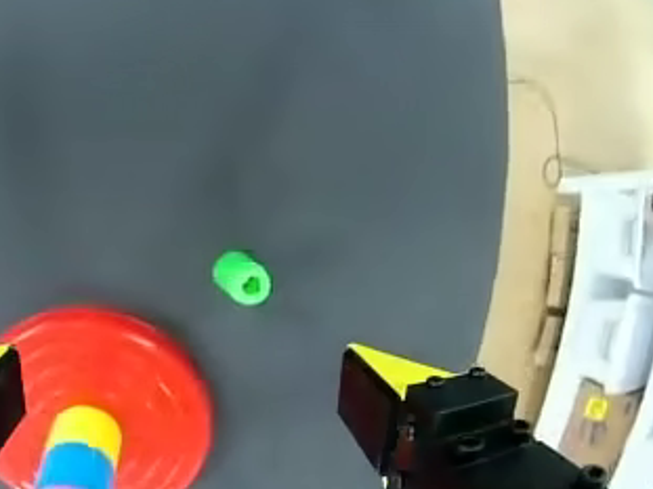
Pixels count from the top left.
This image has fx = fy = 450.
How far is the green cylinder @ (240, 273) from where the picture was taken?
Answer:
about 251 millimeters
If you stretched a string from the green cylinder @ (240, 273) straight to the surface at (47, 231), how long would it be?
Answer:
about 132 millimeters
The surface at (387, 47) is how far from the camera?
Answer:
about 327 millimeters
